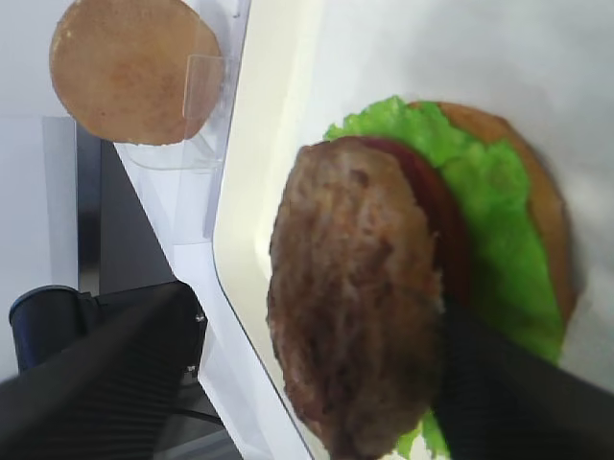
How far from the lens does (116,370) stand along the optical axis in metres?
0.081

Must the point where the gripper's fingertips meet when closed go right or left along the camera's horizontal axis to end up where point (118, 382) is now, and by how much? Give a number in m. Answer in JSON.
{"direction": "left", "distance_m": 0.033}

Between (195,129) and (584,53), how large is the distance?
0.780ft

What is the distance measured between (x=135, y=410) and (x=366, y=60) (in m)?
0.150

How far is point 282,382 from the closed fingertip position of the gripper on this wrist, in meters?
0.124

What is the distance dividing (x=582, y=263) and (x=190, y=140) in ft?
0.849

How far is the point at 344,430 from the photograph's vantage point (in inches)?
4.41

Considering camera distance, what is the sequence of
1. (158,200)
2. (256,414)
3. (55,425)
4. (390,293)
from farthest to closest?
(158,200)
(256,414)
(390,293)
(55,425)

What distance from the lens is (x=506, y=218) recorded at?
0.393 feet

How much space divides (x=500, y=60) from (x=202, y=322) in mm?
377

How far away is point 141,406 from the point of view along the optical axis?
0.306ft

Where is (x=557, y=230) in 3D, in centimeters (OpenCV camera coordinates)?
(6.3, 0.4, 12.1)

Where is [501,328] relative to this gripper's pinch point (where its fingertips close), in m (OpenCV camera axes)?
(0.051, 0.005, 0.002)

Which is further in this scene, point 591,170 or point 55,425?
point 591,170

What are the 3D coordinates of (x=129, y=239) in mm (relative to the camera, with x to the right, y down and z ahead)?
(-251, 33, 653)

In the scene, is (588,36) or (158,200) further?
(158,200)

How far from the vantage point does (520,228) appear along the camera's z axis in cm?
11.7

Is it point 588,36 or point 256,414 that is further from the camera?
point 256,414

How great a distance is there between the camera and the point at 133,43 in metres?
0.265

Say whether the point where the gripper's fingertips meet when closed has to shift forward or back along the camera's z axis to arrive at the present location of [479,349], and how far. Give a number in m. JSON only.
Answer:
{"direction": "back", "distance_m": 0.034}

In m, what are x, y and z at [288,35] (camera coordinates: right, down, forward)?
(-0.010, -0.086, 0.226)

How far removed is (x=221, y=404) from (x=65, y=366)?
1.289 feet

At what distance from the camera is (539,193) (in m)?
0.120

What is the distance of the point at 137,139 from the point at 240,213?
3.23 inches

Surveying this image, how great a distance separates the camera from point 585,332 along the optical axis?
126mm

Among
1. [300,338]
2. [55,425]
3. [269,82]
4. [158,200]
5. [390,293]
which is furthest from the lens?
[158,200]

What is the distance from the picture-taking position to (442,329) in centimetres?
10.6
